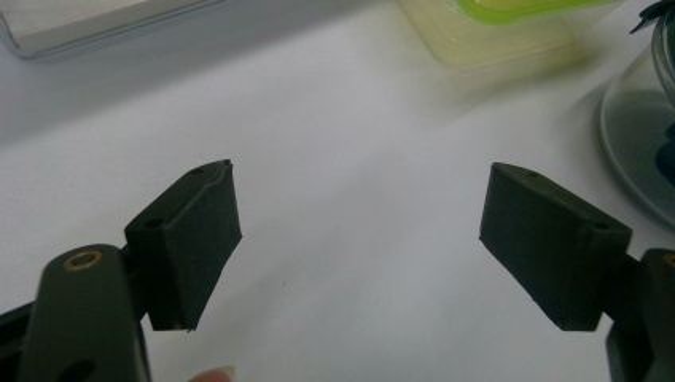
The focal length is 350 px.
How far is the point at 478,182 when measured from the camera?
191 mm

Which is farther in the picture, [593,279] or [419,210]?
[419,210]

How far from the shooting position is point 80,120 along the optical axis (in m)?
0.17

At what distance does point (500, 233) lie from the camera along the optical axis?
10.0 centimetres

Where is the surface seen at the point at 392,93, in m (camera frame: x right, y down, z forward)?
(0.033, -0.059, 0.209)

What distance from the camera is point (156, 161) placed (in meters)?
0.17

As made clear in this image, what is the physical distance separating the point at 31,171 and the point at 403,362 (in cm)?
18.5

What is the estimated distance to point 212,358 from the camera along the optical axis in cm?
13.5

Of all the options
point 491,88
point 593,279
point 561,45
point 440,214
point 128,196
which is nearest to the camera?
point 593,279

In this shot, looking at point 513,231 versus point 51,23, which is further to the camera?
point 51,23

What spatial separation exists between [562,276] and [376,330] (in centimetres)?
8.8

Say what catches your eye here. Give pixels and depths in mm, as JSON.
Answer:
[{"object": "white table", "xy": [351, 159], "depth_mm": 184}]

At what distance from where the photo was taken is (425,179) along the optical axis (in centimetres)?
18.7

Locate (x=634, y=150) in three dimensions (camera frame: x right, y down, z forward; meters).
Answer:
(0.181, -0.025, 0.210)

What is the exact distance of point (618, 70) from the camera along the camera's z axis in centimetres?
25.4

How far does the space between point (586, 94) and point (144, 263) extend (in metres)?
0.28

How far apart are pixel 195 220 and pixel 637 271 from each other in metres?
0.10

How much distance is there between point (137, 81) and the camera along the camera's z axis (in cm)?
18.3
